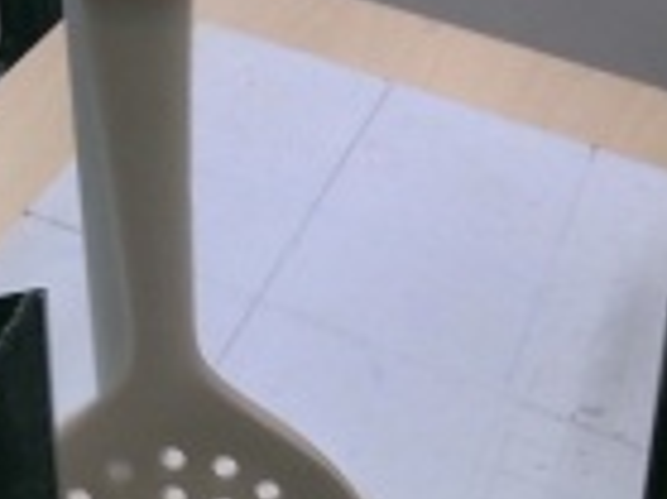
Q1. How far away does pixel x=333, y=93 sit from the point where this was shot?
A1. Pixel x=333, y=93 lies at roughly 623 millimeters from the camera.

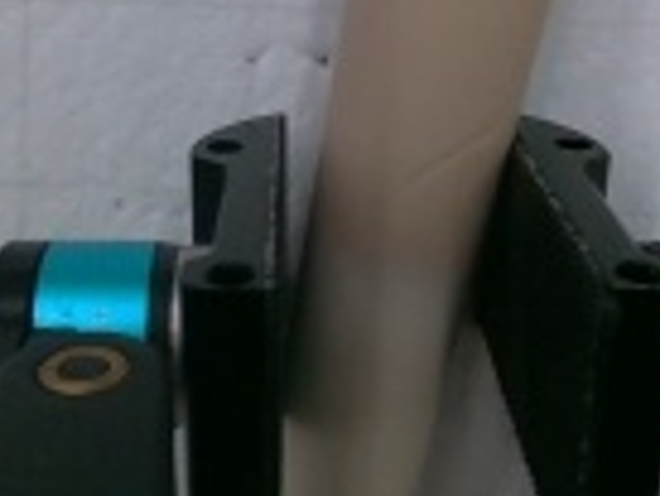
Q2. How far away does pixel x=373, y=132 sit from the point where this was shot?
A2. Pixel x=373, y=132 lies at roughly 83 millimeters from the camera.

